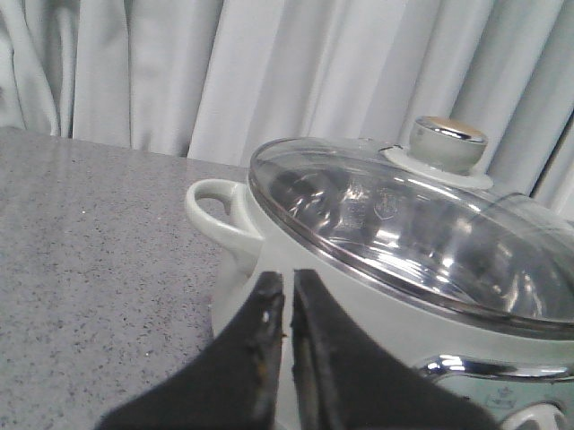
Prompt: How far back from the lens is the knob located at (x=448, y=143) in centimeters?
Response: 26.6 cm.

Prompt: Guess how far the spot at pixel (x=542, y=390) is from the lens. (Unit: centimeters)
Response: 21.4 cm.

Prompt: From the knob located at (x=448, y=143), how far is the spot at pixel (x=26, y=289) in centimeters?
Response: 32.1 cm.

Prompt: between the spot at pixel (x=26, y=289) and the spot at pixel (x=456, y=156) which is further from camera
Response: The spot at pixel (x=26, y=289).

